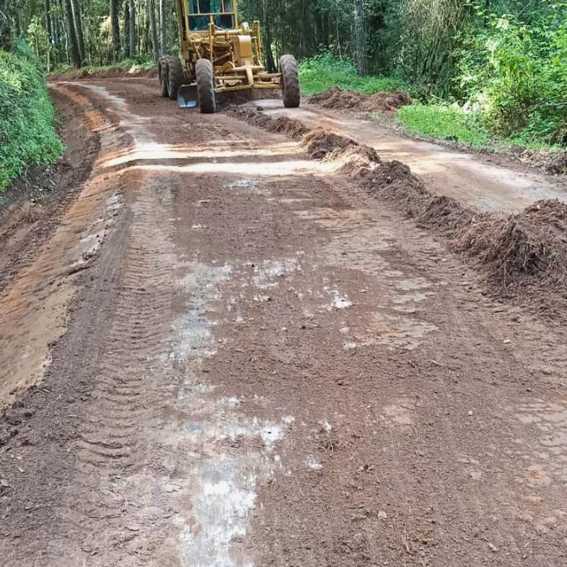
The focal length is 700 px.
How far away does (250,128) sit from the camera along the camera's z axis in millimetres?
15251

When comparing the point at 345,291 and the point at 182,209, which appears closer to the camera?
the point at 345,291

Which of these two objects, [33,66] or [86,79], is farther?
[86,79]

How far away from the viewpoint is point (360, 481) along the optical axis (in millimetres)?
3438

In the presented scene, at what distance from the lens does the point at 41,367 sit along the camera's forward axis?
4779 millimetres

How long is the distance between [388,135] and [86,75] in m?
24.2

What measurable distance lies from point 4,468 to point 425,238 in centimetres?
482

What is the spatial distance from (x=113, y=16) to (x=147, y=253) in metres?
33.2

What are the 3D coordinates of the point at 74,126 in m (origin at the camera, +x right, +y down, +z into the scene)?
(-5.09, -3.80, 17.97)

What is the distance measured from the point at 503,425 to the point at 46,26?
5003cm

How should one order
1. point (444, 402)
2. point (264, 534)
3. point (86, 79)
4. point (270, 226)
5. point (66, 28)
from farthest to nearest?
point (66, 28)
point (86, 79)
point (270, 226)
point (444, 402)
point (264, 534)

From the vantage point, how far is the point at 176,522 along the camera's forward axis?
10.6 ft

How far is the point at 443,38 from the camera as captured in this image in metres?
21.9

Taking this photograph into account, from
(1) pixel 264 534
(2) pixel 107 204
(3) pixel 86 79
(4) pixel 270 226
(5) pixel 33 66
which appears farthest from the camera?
(3) pixel 86 79

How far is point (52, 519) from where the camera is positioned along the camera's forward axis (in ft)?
10.7

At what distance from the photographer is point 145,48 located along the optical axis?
42849 mm

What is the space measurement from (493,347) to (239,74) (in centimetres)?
1514

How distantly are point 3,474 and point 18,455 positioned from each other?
0.54ft

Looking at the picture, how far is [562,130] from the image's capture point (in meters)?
13.3

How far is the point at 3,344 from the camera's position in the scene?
557cm

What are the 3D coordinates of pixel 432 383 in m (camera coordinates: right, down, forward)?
(0.95, 0.63, 4.33)

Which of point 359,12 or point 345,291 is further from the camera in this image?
point 359,12

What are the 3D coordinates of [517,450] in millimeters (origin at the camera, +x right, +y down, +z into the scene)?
(1253, 894, 3581)
